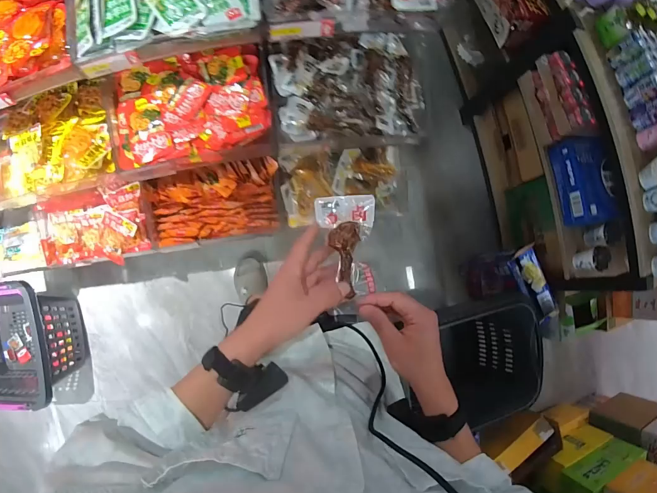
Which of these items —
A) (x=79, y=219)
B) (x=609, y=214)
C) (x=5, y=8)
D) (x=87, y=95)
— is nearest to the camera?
(x=5, y=8)

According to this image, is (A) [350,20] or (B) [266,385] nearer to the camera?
(B) [266,385]

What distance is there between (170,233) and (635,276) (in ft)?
4.067

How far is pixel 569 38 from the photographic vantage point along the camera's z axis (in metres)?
0.944

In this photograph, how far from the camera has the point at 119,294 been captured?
1.376 metres

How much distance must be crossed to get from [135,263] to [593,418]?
7.120ft

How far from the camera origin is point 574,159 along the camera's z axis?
102.6 cm

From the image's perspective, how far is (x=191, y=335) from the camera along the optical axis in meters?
1.401

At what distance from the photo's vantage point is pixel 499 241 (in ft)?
5.148

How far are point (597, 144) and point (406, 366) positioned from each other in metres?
1.084

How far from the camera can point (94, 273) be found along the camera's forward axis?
4.505 ft

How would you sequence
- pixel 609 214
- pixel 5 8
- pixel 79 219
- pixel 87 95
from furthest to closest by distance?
pixel 609 214, pixel 79 219, pixel 87 95, pixel 5 8

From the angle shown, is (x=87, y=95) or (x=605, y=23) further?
(x=605, y=23)

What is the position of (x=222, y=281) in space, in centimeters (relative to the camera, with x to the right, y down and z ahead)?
(-40.3, 13.6, 143.7)

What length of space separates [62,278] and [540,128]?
1881 mm

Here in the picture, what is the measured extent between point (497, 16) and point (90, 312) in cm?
190.5

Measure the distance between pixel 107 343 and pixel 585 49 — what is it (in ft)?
6.438

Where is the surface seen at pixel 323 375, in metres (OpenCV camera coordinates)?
(-0.004, 0.168, 0.488)

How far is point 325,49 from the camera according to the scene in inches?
24.31

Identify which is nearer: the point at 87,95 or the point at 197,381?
the point at 197,381

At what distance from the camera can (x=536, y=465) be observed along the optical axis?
4.003ft

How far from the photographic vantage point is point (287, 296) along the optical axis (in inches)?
17.40

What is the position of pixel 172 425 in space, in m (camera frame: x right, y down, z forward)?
(-0.167, 0.199, 0.369)
